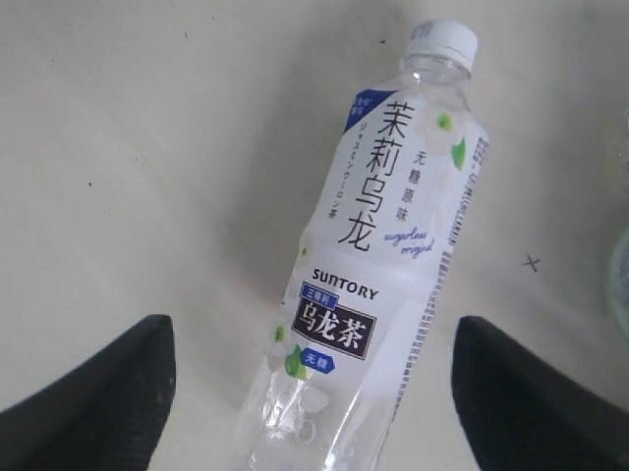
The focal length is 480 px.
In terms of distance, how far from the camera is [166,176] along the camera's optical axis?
245mm

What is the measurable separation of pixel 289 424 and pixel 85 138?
169 mm

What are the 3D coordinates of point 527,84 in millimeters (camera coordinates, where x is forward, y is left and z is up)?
(250, -110, 67)

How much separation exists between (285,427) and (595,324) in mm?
167

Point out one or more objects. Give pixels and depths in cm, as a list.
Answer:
- white label [378, 255]: 17.9 cm

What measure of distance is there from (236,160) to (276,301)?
74mm

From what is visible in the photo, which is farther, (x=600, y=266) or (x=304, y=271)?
(x=600, y=266)

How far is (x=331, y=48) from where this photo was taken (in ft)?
0.81

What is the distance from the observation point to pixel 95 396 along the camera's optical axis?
80 millimetres

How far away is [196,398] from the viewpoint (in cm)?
24.0

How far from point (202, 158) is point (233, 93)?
3.6 cm

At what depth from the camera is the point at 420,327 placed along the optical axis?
0.19 m

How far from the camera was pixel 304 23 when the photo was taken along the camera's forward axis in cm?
24.9

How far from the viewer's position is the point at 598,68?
25.1 centimetres

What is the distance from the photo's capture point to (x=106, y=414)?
0.08 metres

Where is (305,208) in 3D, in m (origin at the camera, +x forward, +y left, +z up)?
(0.245, 0.004, 0.004)

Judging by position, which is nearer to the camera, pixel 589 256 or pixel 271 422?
pixel 271 422
